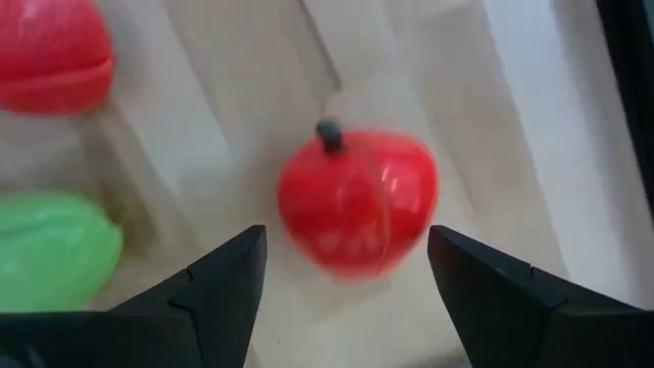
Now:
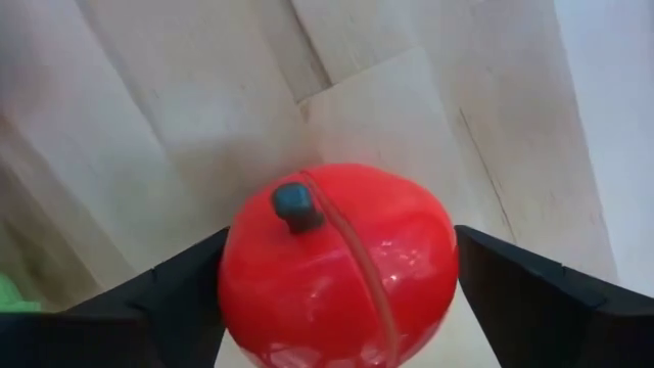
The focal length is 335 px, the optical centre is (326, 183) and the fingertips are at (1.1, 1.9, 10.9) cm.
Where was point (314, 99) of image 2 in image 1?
[329, 99]
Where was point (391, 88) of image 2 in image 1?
[384, 94]
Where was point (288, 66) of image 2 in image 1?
[312, 74]
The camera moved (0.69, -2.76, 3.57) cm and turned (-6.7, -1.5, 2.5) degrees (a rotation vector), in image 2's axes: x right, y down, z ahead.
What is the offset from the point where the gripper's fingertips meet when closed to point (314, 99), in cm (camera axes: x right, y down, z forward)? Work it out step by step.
Same point in image 1: (329, 99)
Lens distortion: small
With the camera's turn undone = (329, 99) rotated by (6.7, 1.5, -2.5) degrees = (333, 56)
Shift in y = 56 - 99 = -43 px
Pixels from centre = 56 - 183 = -127 px
Depth = (focal length · move down - pixels from centre · move ahead) / shift = (335 · (-2.76) - (-127) · 3.57) / (-43) = (-924.6 - (-453.39)) / (-43) = -471.21 / (-43) = 11.0 cm
Right of the camera = (x - centre x) · depth / focal length = (314 - 326) · 11.0 / 335 = -0.4 cm
Down from the camera = (y - centre y) · depth / focal length = (99 - 183) · 11.0 / 335 = -2.8 cm
Offset = (right, down, depth) - fingertips = (-0.4, -2.8, 11.0) - (1.1, 1.9, 10.9) = (-1.5, -4.7, 0.1) cm
Would the fingertips close on that exact spot? no
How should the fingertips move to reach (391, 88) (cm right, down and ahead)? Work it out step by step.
Same point in image 1: (384, 94)
Lens distortion: small
With the camera's turn undone = (384, 94) rotated by (6.7, 1.5, -2.5) degrees = (391, 47)
Shift in y = 47 - 88 = -41 px
Pixels from centre = 47 - 183 = -136 px
Depth = (focal length · move down - pixels from centre · move ahead) / shift = (335 · (-2.76) - (-136) · 3.57) / (-41) = (-924.6 - (-485.52)) / (-41) = -439.08 / (-41) = 10.7 cm
Right of the camera = (x - centre x) · depth / focal length = (391 - 326) · 10.7 / 335 = 2.1 cm
Down from the camera = (y - centre y) · depth / focal length = (88 - 183) · 10.7 / 335 = -3.0 cm
Offset = (right, down, depth) - fingertips = (2.1, -3.0, 10.7) - (1.1, 1.9, 10.9) = (1.0, -4.9, -0.2) cm
Would the fingertips close on that exact spot? no
